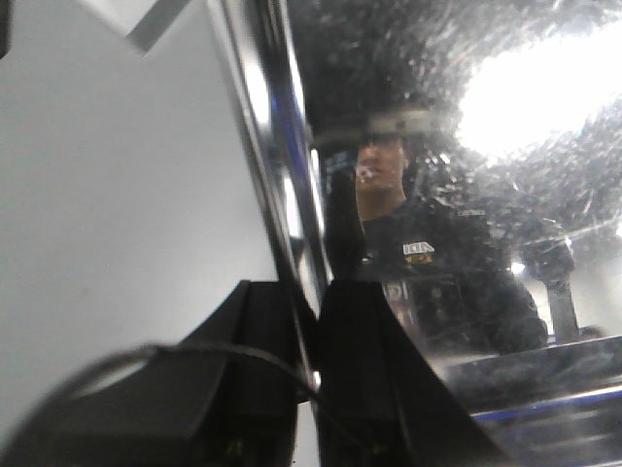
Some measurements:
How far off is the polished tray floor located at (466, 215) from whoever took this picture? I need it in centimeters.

Somewhere near 15.2 centimeters.

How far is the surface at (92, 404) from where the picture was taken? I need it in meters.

I'd say 0.062 meters.

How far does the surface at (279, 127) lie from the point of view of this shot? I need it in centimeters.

Close to 14.0 centimeters.

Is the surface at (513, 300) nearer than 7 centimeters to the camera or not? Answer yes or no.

No.

